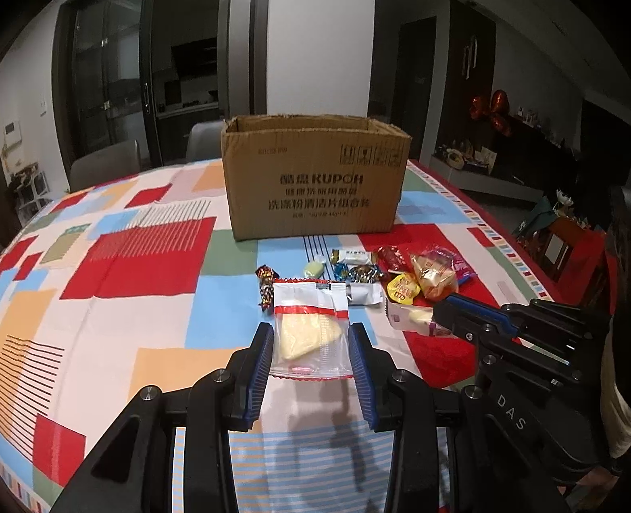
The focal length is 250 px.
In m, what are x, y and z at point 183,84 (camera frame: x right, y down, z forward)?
(-1.895, -2.538, 2.594)

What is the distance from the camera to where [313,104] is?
1.222 meters

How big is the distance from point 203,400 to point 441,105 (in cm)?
279.6

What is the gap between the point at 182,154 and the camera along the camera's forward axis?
2896 mm

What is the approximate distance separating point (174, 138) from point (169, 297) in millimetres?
3477

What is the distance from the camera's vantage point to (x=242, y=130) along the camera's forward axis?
354 mm

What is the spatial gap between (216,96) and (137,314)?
11.854ft

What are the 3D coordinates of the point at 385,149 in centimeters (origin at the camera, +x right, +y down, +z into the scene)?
(8.5, -13.0, 27.4)

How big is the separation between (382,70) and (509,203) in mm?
2489

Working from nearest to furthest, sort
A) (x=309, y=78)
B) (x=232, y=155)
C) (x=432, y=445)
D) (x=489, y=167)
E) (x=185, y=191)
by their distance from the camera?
(x=432, y=445) < (x=232, y=155) < (x=185, y=191) < (x=309, y=78) < (x=489, y=167)

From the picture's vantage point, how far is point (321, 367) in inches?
4.35

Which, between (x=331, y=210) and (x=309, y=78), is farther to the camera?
(x=309, y=78)

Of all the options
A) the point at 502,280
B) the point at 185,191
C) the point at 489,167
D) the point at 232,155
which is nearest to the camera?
the point at 232,155

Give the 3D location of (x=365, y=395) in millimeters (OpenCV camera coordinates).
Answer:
(18, 48, 76)

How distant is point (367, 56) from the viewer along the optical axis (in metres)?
1.054

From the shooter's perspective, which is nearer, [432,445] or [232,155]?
[432,445]

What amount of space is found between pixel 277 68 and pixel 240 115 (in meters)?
0.397

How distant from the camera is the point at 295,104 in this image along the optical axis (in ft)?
3.966

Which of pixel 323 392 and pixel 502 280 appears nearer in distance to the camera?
pixel 323 392

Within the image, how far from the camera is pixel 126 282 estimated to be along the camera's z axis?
256 millimetres

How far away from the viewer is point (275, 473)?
124 mm

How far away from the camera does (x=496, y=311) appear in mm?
119

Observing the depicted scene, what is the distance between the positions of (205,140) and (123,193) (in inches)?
12.21
